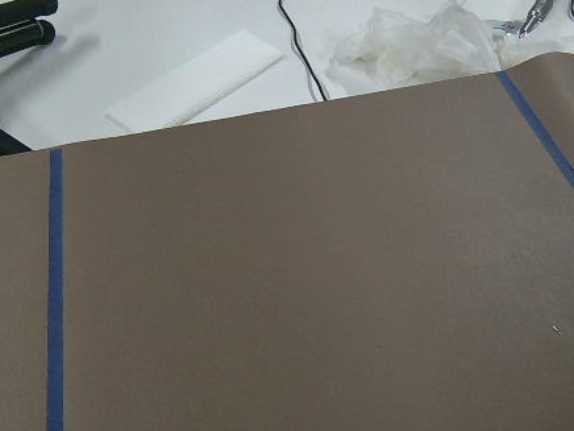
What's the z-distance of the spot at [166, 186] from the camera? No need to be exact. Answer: Around 49 centimetres.
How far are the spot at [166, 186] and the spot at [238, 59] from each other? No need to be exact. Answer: Around 32 centimetres.
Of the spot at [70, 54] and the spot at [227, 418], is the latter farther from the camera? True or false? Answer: False.
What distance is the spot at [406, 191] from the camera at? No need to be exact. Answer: Around 48 centimetres.
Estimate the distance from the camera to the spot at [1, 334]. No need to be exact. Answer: Around 42 centimetres.
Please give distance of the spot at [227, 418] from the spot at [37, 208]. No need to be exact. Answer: Around 23 centimetres.
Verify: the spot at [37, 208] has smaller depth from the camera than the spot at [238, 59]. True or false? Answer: True.
